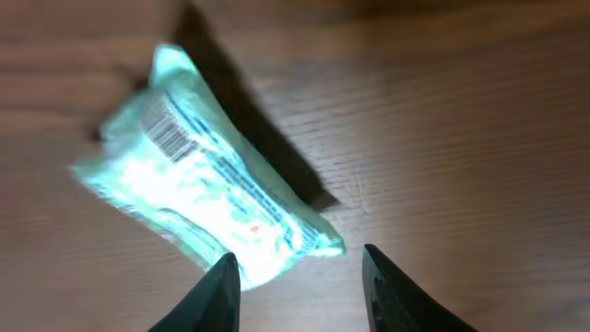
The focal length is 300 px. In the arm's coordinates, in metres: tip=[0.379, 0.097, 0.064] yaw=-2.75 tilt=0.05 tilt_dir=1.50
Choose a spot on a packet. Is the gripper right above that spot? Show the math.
Packet: at (204, 193)
Going straight down, the gripper lands at: (295, 167)
Gap right in the picture: about -0.040 m
Gap up in the picture: about 0.003 m
Picture right, in the arm's axes = (cos(yaw), sin(yaw)) = (cos(-2.75), sin(-2.75)) = (-0.924, -0.382)
Picture up, in the arm's axes = (-sin(yaw), cos(yaw)) = (0.382, -0.924)
Move = gap right * picture right + gap up * picture up = -0.040 * (-0.924, -0.382) + 0.003 * (0.382, -0.924) = (0.038, 0.013) m
Goal = tip + move = (0.379, 0.097) + (0.038, 0.013) = (0.417, 0.110) m
Length of the move = sqrt(0.038^2 + 0.013^2) = 0.040 m
Lined up (within 0.02 m)? 0.040 >= 0.02, so no
